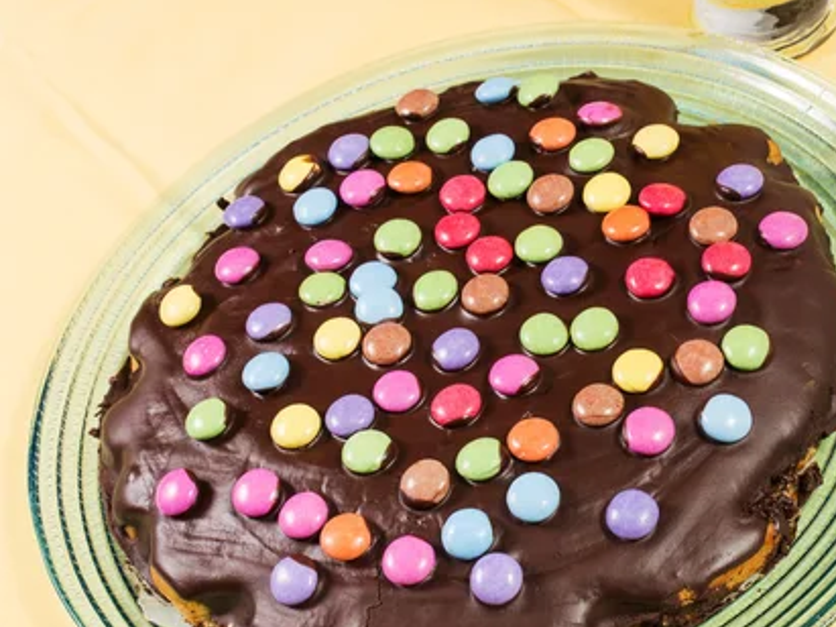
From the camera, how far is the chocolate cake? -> 574 millimeters
